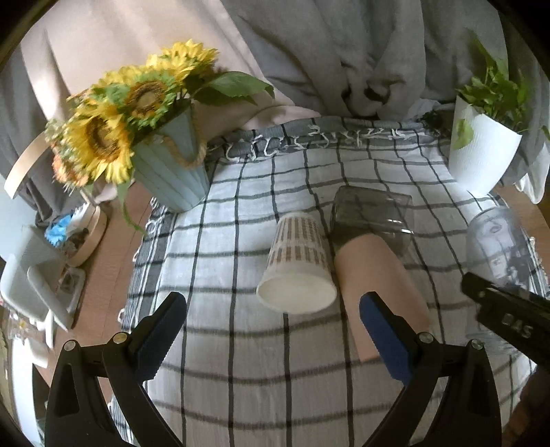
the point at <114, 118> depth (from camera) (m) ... 0.134
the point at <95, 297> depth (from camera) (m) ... 0.282
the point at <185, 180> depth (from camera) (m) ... 0.305
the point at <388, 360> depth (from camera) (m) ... 0.066
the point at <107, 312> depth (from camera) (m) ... 0.260
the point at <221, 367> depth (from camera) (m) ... 0.190
